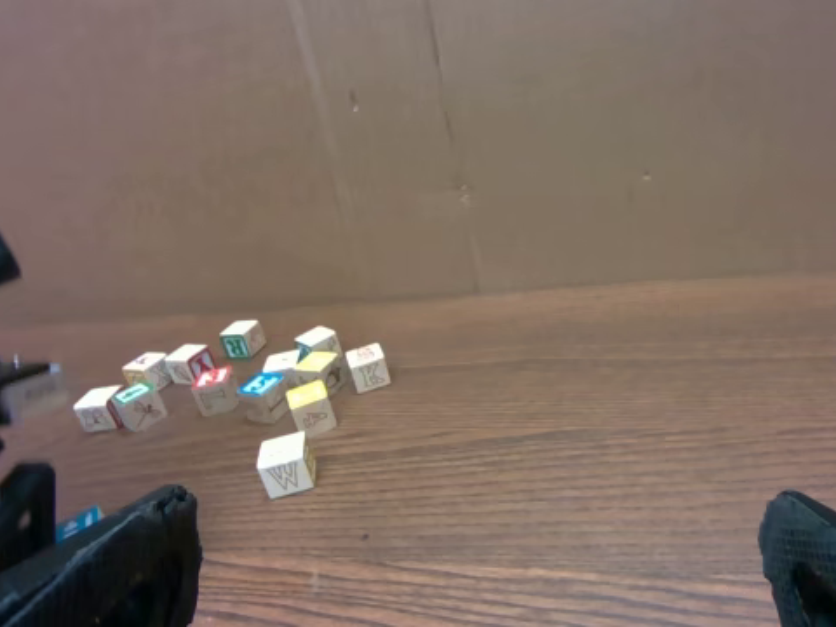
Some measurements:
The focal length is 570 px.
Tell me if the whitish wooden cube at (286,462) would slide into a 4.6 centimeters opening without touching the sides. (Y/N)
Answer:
Y.
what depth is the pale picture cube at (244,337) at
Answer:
Around 58.6 centimeters.
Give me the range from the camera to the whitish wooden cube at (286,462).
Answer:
Around 37.9 centimeters.
